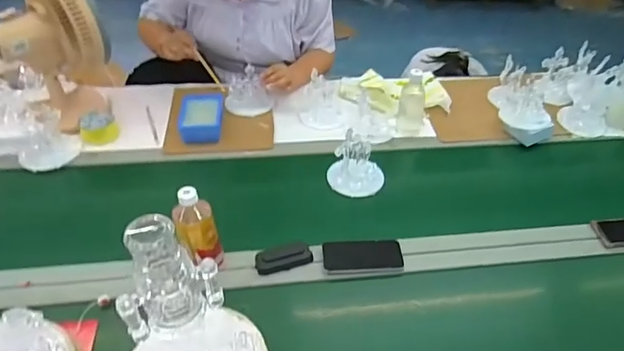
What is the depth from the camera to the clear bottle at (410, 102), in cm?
125.0
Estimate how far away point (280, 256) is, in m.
0.949
